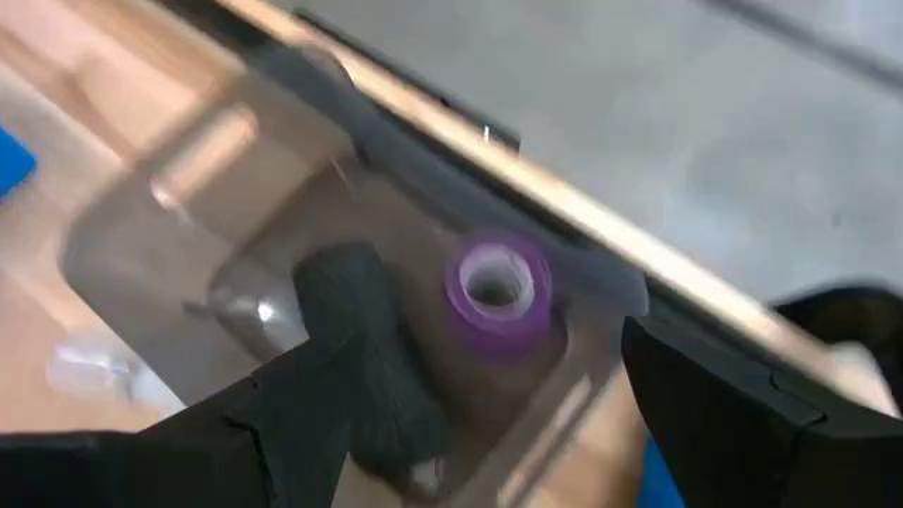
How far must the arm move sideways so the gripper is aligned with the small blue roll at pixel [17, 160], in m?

Left by 0.271m.

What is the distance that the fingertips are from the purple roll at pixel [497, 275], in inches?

Roughly 3.3in.

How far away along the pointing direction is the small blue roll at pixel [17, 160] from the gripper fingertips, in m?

Roughly 0.172m.

